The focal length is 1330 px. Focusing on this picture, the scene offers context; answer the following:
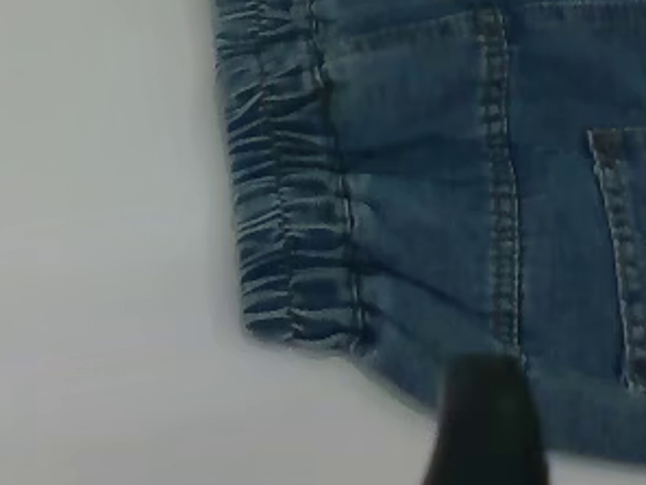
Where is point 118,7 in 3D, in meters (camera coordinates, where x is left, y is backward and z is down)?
(0.090, -0.582, -0.104)

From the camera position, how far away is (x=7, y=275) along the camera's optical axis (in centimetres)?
50.5

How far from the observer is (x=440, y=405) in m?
0.471

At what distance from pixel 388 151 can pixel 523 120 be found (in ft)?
0.187

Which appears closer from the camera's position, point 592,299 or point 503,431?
point 503,431

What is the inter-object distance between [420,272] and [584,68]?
0.375ft

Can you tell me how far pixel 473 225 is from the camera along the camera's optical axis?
502 millimetres

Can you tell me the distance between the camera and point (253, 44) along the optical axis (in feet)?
1.788

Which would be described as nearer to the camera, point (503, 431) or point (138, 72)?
point (503, 431)

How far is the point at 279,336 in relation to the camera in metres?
0.486

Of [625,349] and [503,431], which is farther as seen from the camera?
[625,349]

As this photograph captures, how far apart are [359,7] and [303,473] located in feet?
0.656

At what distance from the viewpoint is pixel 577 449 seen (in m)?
0.462

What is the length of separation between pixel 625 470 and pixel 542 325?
0.189 feet

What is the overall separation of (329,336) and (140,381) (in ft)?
0.228

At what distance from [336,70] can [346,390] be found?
0.130m

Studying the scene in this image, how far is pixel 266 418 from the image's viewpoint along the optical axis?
0.472 m

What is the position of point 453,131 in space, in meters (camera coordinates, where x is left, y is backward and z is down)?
(-0.051, -0.520, -0.044)

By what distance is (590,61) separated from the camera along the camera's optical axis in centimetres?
53.5

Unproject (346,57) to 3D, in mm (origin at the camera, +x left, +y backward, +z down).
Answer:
(-10, -528, -74)

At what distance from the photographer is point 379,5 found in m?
0.553
